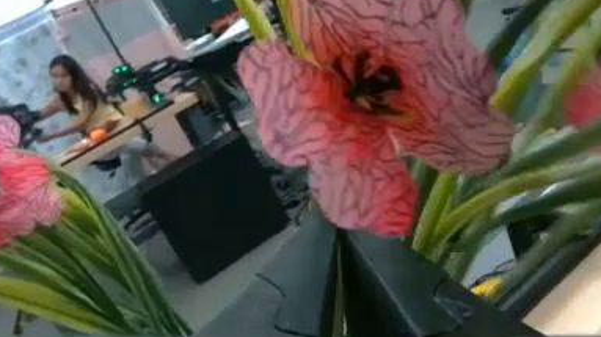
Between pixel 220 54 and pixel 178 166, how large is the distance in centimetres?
88.5

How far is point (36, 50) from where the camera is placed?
3399mm

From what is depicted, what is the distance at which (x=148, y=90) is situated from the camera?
9.672ft

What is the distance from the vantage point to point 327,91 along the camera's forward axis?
8.4 cm

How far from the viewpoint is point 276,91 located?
0.276ft

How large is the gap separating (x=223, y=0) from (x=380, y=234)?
3.136 metres

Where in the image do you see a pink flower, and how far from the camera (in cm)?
(371,94), 8.5 cm

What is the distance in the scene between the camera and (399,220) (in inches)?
3.53

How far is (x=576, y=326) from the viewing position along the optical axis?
397 mm

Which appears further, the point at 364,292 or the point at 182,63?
the point at 182,63

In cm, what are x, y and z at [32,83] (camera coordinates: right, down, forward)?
(-185.2, -58.4, 342.7)

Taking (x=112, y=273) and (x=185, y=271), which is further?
(x=185, y=271)

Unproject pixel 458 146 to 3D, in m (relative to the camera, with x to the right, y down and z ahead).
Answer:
(0.027, -0.004, 0.087)

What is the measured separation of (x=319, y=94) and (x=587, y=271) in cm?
43.9

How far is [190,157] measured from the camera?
8.529ft

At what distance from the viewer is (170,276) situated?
2782 millimetres

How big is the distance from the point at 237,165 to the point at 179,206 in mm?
347

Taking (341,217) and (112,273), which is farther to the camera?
(112,273)
